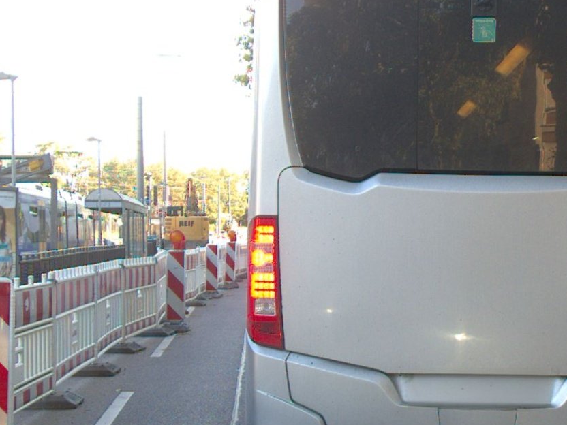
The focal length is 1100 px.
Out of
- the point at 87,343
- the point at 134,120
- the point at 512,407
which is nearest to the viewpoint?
the point at 512,407

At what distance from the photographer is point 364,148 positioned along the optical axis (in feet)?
19.2

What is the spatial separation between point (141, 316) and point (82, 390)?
452 cm

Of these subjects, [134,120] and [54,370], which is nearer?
[54,370]

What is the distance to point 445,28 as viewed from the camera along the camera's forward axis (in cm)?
581

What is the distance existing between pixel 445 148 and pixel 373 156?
1.27 feet

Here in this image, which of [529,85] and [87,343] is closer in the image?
[529,85]

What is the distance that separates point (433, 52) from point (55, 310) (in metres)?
4.95

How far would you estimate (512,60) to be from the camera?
19.1 ft

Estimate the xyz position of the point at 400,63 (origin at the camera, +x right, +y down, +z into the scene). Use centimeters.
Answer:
(62, -75, 580)

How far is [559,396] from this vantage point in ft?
18.8

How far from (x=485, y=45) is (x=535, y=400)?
5.95 feet

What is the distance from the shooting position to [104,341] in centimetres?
1235

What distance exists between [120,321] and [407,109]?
8.41m

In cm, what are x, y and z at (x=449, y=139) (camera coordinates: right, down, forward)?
(89, -37, 583)

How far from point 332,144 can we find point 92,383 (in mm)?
6095

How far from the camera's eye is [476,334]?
5798 mm

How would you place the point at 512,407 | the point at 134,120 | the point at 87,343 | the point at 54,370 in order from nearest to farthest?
the point at 512,407 < the point at 54,370 < the point at 87,343 < the point at 134,120

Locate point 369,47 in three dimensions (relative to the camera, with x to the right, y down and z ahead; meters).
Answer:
(0.46, -0.84, 5.85)

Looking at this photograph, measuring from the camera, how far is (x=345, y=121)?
5814 mm

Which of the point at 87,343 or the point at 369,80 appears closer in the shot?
the point at 369,80

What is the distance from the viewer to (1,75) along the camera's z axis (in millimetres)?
23811

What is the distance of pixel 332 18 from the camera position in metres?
5.85
